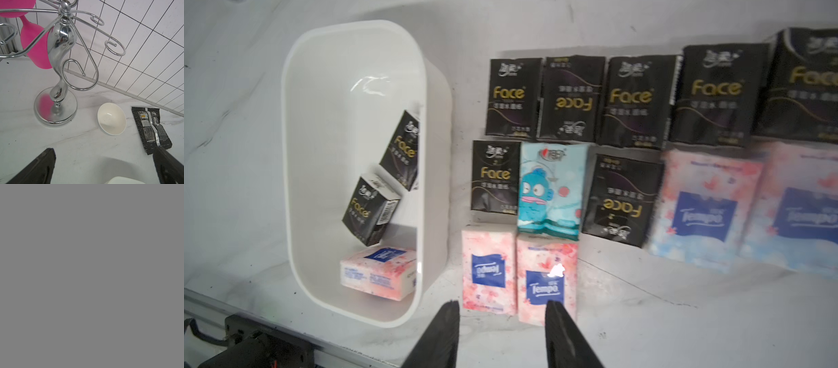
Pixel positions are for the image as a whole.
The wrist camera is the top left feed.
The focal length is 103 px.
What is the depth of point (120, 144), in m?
0.414
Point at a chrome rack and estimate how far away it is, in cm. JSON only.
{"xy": [58, 64], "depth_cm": 23.0}
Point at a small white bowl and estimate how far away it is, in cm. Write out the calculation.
Location: (111, 120)
Endpoints: (97, 119), (126, 119)
Size in pixels = 126 - 97 = 29 px
Physical size: about 11.4 cm
Depth = focal length * physical size / size in pixels = 103 * 11.4 / 29 = 40.5 cm
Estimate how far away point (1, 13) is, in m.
0.148
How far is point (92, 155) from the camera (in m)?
0.354
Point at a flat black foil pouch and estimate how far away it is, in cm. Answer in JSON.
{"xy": [151, 129], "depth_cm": 48.9}
